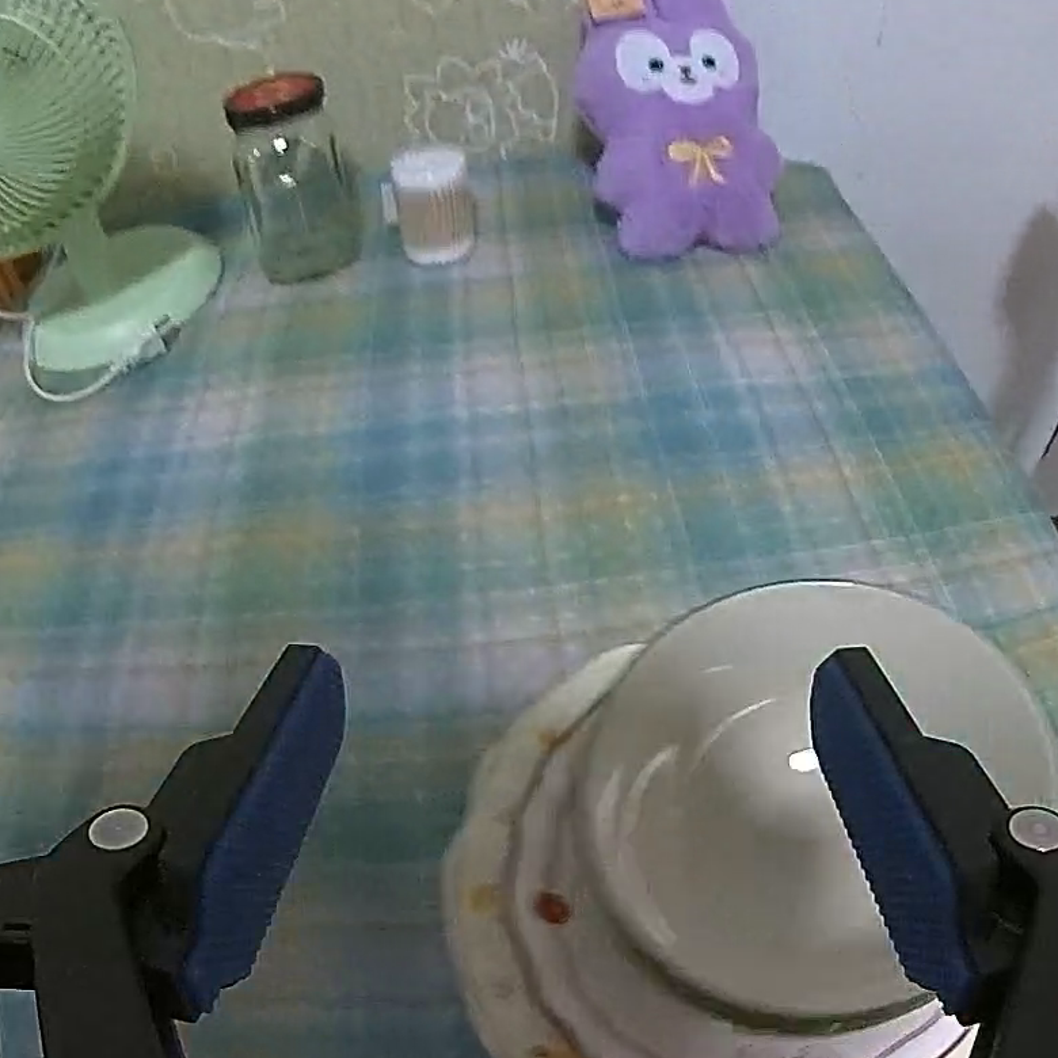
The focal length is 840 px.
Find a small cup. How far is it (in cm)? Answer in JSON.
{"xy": [434, 206], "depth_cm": 55.5}
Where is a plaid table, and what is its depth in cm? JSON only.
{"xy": [445, 467], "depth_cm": 45.1}
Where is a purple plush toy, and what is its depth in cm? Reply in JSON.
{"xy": [685, 126], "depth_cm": 54.2}
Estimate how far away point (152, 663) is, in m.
0.36
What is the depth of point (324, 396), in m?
0.49
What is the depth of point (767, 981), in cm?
15.6
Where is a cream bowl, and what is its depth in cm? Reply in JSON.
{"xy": [756, 803], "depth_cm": 19.4}
